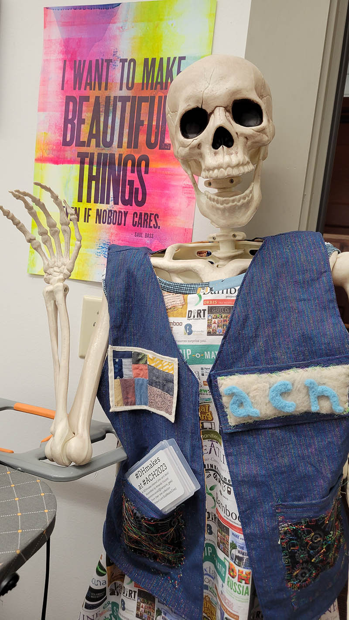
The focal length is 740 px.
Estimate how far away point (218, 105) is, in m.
0.858
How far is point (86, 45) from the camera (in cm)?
114.5
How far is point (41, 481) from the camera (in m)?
0.891
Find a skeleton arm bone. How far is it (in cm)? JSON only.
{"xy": [86, 394], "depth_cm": 92.8}
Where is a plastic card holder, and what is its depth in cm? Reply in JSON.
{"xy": [163, 476], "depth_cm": 87.9}
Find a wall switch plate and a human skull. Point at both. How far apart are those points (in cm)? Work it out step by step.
Wall switch plate: pixel (88, 321), depth ≈ 116.9 cm
Human skull: pixel (222, 133), depth ≈ 87.1 cm
Gap in the image plane ≈ 29.7 cm
Depth gap = 116.9 − 87.1 = 29.8 cm
Distance = √(gap in the image plane² + depth gap²) = √(29.7² + 29.8²) = 42.1 cm
